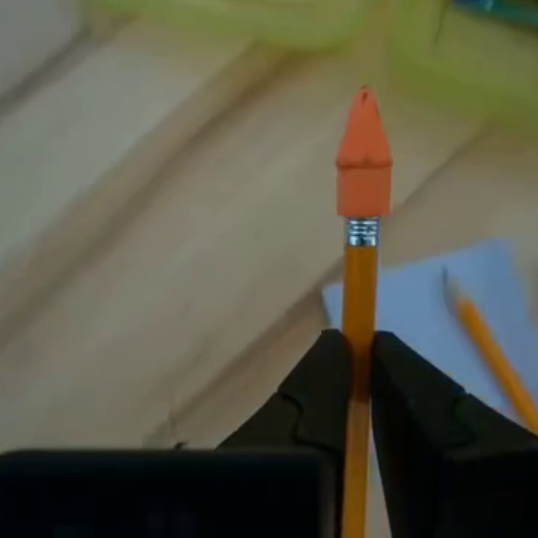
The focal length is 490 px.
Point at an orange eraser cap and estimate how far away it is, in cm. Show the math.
Position in the image: (363, 159)
Endpoints: (363, 87), (363, 215)
Apparent span = 215 − 87 = 128 px
Real span ≈ 2.5 cm
Distance = focal length × real span ÷ apparent span = 490 × 2.5 ÷ 128 = 9.6 cm
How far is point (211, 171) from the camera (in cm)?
19.7
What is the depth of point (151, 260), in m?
0.19
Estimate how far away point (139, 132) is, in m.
0.20
